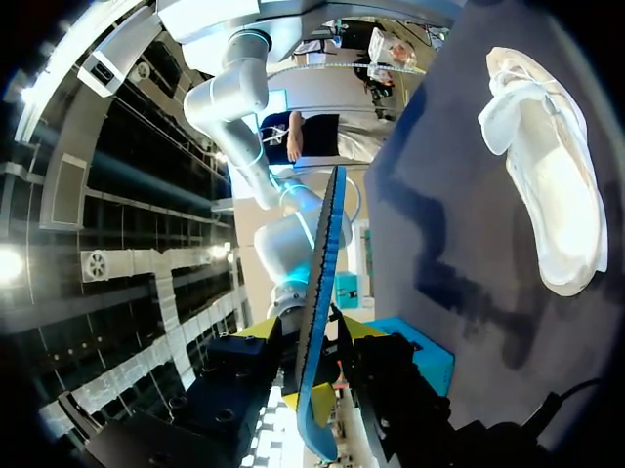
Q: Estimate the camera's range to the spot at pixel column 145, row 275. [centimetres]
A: about 318.6 cm
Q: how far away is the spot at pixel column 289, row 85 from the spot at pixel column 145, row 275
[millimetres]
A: about 4263 mm
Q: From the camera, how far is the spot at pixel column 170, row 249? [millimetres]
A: about 3923 mm
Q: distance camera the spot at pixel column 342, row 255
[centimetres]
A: about 226.2 cm
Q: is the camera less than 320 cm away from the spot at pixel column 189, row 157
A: no
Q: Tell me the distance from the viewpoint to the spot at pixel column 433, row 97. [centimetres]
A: about 31.9 cm
